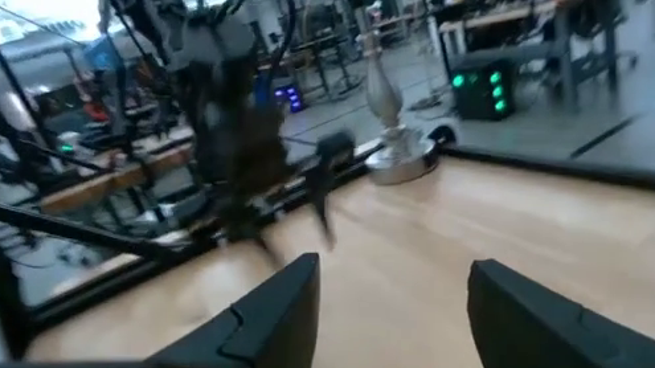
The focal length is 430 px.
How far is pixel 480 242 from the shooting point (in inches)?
19.22

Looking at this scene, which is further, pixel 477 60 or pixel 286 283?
pixel 477 60

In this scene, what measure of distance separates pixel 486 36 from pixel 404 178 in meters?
3.436

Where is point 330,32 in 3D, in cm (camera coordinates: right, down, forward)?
(5.1, -218.1, 627.1)

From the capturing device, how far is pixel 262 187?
1.334 ft

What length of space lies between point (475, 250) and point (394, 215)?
0.168 metres

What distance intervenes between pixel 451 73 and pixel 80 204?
3084mm

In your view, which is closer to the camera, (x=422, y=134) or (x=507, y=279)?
(x=507, y=279)

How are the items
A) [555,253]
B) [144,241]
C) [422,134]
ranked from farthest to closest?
[422,134]
[144,241]
[555,253]

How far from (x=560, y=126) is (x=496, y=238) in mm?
2987

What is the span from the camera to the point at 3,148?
187.4cm

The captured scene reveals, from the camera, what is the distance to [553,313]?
69mm

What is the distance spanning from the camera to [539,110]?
11.506ft

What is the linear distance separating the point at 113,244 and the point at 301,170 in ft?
1.364

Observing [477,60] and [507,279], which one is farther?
[477,60]

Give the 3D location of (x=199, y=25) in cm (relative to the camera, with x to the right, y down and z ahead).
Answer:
(-11.2, -13.8, 38.9)

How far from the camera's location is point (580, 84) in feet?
11.778

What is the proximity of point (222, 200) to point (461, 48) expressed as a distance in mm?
3984

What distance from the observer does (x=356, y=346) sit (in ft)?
1.311

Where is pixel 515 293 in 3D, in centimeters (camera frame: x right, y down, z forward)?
(3.6, 2.1, 7.8)

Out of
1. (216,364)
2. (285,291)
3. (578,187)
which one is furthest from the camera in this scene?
(578,187)

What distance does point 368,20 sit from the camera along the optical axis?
70.5 centimetres

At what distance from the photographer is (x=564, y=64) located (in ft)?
10.325
